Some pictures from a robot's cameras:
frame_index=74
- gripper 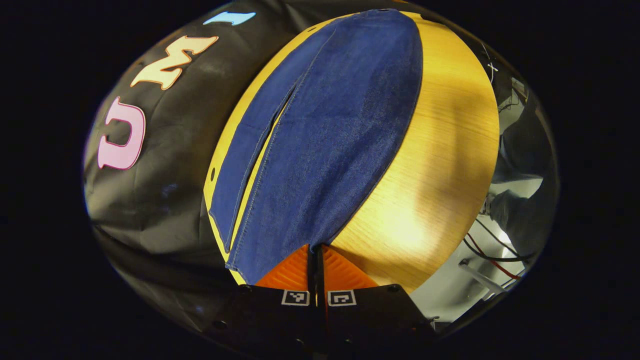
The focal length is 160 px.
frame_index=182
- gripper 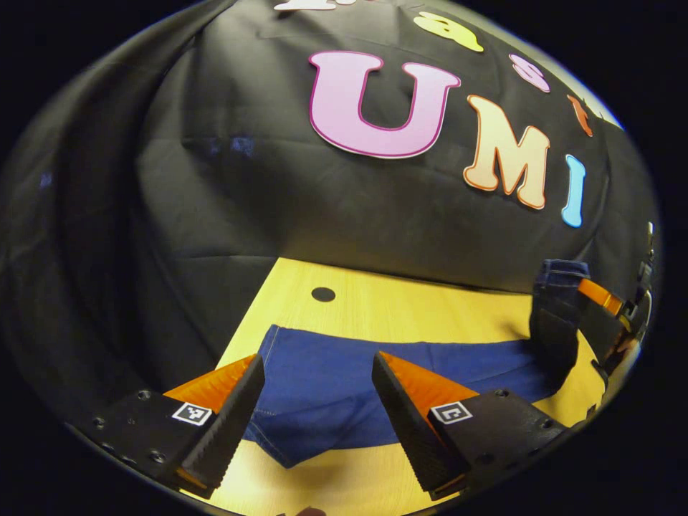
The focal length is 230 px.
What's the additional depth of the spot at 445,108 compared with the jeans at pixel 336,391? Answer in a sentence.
That's about 0.080 m.
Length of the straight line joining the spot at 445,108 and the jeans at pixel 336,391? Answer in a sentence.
I'd say 0.633 m.
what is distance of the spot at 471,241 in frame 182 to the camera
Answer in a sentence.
The spot at 471,241 in frame 182 sits about 0.556 m away.
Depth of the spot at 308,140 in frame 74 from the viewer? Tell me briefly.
Approximately 0.190 m.
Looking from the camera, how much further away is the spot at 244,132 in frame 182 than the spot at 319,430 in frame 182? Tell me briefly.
0.178 m more distance.
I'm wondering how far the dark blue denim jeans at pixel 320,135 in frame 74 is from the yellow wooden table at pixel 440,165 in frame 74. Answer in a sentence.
It comes to 0.132 m.
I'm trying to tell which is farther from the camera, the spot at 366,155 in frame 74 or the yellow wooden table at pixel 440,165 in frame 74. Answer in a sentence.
The spot at 366,155 in frame 74 is more distant.
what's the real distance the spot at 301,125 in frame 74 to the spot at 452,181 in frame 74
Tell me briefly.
About 0.192 m apart.
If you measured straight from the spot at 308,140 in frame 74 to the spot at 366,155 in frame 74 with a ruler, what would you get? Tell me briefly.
roughly 0.084 m
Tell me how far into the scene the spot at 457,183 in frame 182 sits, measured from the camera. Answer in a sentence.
It's about 0.461 m away.
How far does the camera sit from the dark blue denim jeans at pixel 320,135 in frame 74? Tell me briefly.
0.178 m from the camera.
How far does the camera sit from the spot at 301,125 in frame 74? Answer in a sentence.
It's roughly 0.206 m from the lens.
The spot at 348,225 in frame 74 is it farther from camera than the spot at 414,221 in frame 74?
yes
